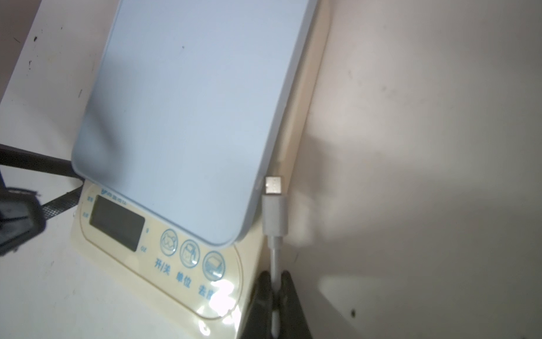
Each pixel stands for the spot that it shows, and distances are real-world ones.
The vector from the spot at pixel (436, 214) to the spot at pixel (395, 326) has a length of 5 centimeters.
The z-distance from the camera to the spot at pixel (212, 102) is 9 centimeters.
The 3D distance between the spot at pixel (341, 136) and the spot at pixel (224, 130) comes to 6 centimeters.
